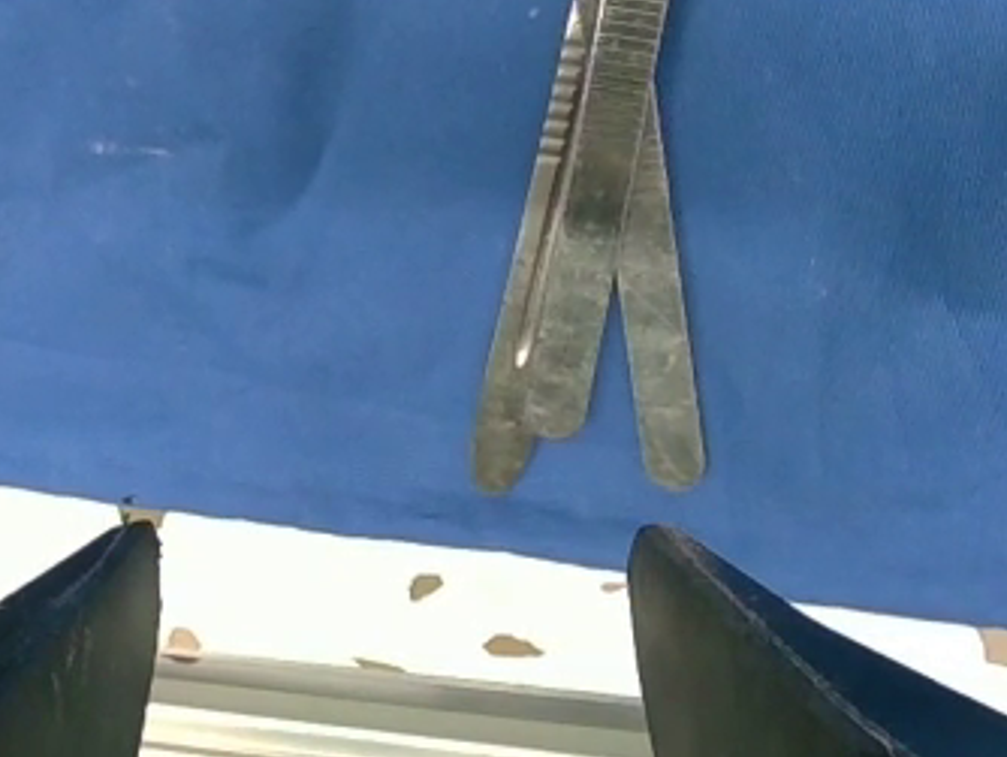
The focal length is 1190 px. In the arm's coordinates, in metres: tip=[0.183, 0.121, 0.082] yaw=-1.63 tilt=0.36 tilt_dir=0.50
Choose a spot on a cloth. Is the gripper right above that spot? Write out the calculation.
Cloth: pixel (82, 28)
Spot straight below the gripper: (474, 294)
Offset right in the picture ~ -0.064 m
Offset up in the picture ~ 0.044 m
Picture right, in the arm's axes = (cos(yaw), sin(yaw)) = (cos(-1.63), sin(-1.63)) = (-0.059, -0.998)
Picture up, in the arm's axes = (-sin(yaw), cos(yaw)) = (0.998, -0.059)
Move = offset right * picture right + offset up * picture up = -0.064 * (-0.059, -0.998) + 0.044 * (0.998, -0.059) = (0.048, 0.061) m
Target = tip + move = (0.183, 0.121) + (0.048, 0.061) = (0.231, 0.182) m
Length of the move = sqrt(0.048**2 + 0.061**2) = 0.078 m
Lined up (within 0.02 m)? 0.078 >= 0.02, so no
